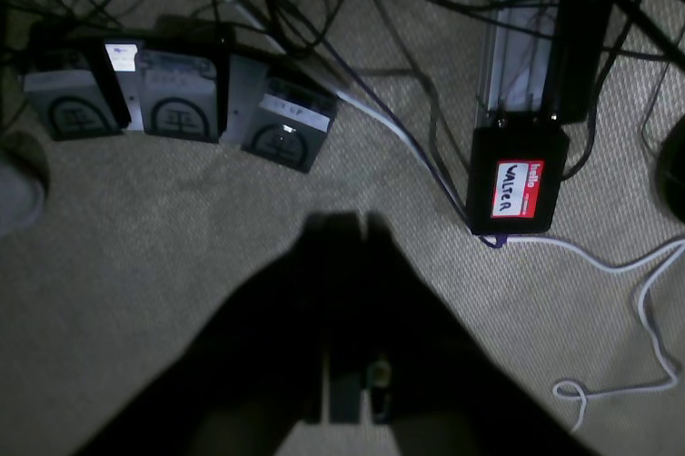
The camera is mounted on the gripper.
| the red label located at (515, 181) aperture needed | 5.4 cm |
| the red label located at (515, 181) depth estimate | 59.2 cm |
